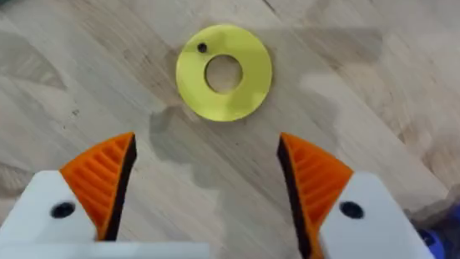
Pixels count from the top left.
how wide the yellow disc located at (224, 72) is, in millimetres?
88

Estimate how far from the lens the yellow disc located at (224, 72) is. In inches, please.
11.6

